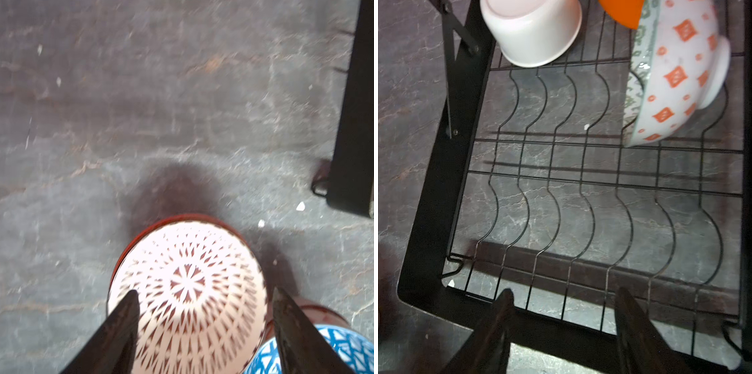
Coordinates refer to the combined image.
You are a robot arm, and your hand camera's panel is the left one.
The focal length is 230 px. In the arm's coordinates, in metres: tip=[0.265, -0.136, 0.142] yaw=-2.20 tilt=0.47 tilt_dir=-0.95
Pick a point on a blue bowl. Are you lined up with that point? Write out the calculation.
Blue bowl: pixel (348, 348)
Going straight down, the gripper lands at: (184, 233)
Error right in the picture ≈ 0.120 m
Error up in the picture ≈ -0.076 m
Picture right, in the arm's axes = (cos(yaw), sin(yaw)) = (cos(-2.20), sin(-2.20)) = (-0.589, -0.808)
Picture up, in the arm's axes = (-sin(yaw), cos(yaw)) = (0.808, -0.589)
Move = error right · picture right + error up · picture up = 0.120 · (-0.589, -0.808) + (-0.076) · (0.808, -0.589) = (-0.132, -0.052) m
New position = tip + move = (0.265, -0.136) + (-0.132, -0.052) = (0.133, -0.188) m
Distance to move = √((-0.132)² + (-0.052)²) = 0.142 m
Lined up (within 0.02 m)? 0.142 ≥ 0.02, so no
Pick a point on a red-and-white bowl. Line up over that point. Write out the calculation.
Red-and-white bowl: pixel (189, 286)
Going straight down, the gripper lands at: (184, 233)
Error right in the picture ≈ 0.005 m
Error up in the picture ≈ -0.049 m
Picture right, in the arm's axes = (cos(yaw), sin(yaw)) = (cos(-2.20), sin(-2.20)) = (-0.589, -0.808)
Picture up, in the arm's axes = (-sin(yaw), cos(yaw)) = (0.808, -0.589)
Move = error right · picture right + error up · picture up = 0.005 · (-0.589, -0.808) + (-0.049) · (0.808, -0.589) = (-0.043, 0.025) m
New position = tip + move = (0.265, -0.136) + (-0.043, 0.025) = (0.222, -0.111) m
Distance to move = √((-0.043)² + 0.025²) = 0.050 m
Lined up to begin with (within 0.02 m)? 0.050 ≥ 0.02, so no
